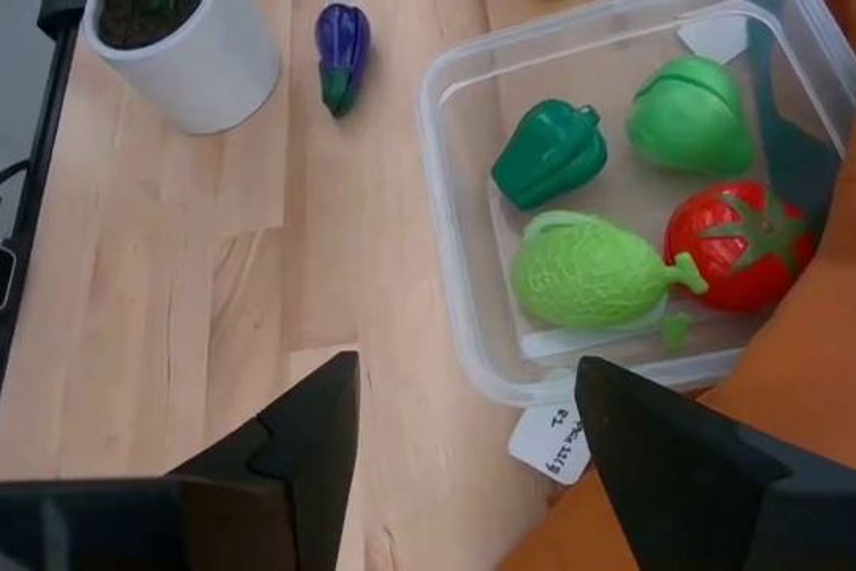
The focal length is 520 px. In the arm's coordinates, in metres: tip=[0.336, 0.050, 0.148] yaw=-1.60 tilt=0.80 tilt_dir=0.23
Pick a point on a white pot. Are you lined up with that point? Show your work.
White pot: pixel (205, 72)
Going straight down, the gripper lands at: (515, 448)
Offset right in the image ≈ -0.165 m
Offset up in the image ≈ 0.217 m
Image right, in the arm's axes = (cos(yaw), sin(yaw)) = (cos(-1.60), sin(-1.60)) = (-0.029, -1.000)
Image up, in the arm's axes = (-sin(yaw), cos(yaw)) = (1.000, -0.029)
Move = offset right * image right + offset up * image up = -0.165 * (-0.029, -1.000) + 0.217 * (1.000, -0.029) = (0.222, 0.159) m
Target = tip + move = (0.336, 0.050) + (0.222, 0.159) = (0.558, 0.209) m
Length of the move = sqrt(0.222^2 + 0.159^2) = 0.273 m
Lined up (within 0.02 m)? 0.273 >= 0.02, so no
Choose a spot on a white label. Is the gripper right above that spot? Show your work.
White label: pixel (547, 446)
Going straight down, the gripper lands at: (515, 448)
Offset right in the image ≈ 0.015 m
Offset up in the image ≈ 0.000 m
Image right, in the arm's axes = (cos(yaw), sin(yaw)) = (cos(-1.60), sin(-1.60)) = (-0.029, -1.000)
Image up, in the arm's axes = (-sin(yaw), cos(yaw)) = (1.000, -0.029)
Move = offset right * image right + offset up * image up = 0.015 * (-0.029, -1.000) + 0.000 * (1.000, -0.029) = (0.000, -0.015) m
Target = tip + move = (0.336, 0.050) + (0.000, -0.015) = (0.336, 0.035) m
Length of the move = sqrt(0.000^2 + (-0.015)^2) = 0.015 m
Lined up (within 0.02 m)? 0.015 < 0.02, so yes
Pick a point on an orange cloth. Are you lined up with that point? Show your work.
Orange cloth: pixel (825, 386)
Going straight down, the gripper lands at: (515, 448)
Offset right in the image ≈ 0.099 m
Offset up in the image ≈ 0.009 m
Image right, in the arm's axes = (cos(yaw), sin(yaw)) = (cos(-1.60), sin(-1.60)) = (-0.029, -1.000)
Image up, in the arm's axes = (-sin(yaw), cos(yaw)) = (1.000, -0.029)
Move = offset right * image right + offset up * image up = 0.099 * (-0.029, -1.000) + 0.009 * (1.000, -0.029) = (0.006, -0.099) m
Target = tip + move = (0.336, 0.050) + (0.006, -0.099) = (0.342, -0.049) m
Length of the move = sqrt(0.006^2 + (-0.099)^2) = 0.099 m
Lined up (within 0.02 m)? 0.099 >= 0.02, so no
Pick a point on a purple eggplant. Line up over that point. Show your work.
Purple eggplant: pixel (343, 22)
Going straight down, the gripper lands at: (515, 448)
Offset right in the image ≈ -0.083 m
Offset up in the image ≈ 0.252 m
Image right, in the arm's axes = (cos(yaw), sin(yaw)) = (cos(-1.60), sin(-1.60)) = (-0.029, -1.000)
Image up, in the arm's axes = (-sin(yaw), cos(yaw)) = (1.000, -0.029)
Move = offset right * image right + offset up * image up = -0.083 * (-0.029, -1.000) + 0.252 * (1.000, -0.029) = (0.254, 0.076) m
Target = tip + move = (0.336, 0.050) + (0.254, 0.076) = (0.590, 0.126) m
Length of the move = sqrt(0.254^2 + 0.076^2) = 0.265 m
Already lined up (within 0.02 m)? 0.265 >= 0.02, so no
